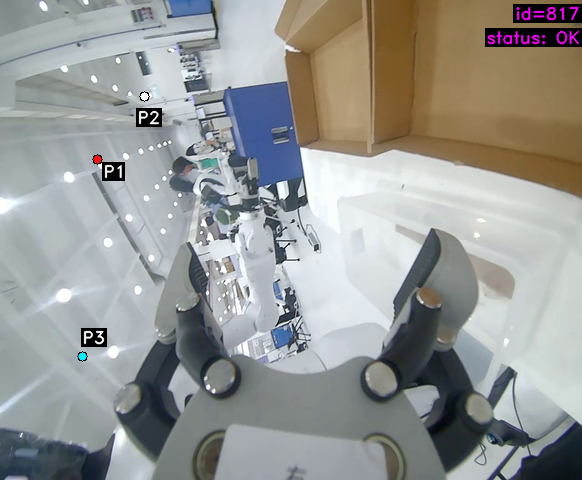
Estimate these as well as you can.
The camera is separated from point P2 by 243 inches.
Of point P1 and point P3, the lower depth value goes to point P3.
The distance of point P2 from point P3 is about 270 inches.
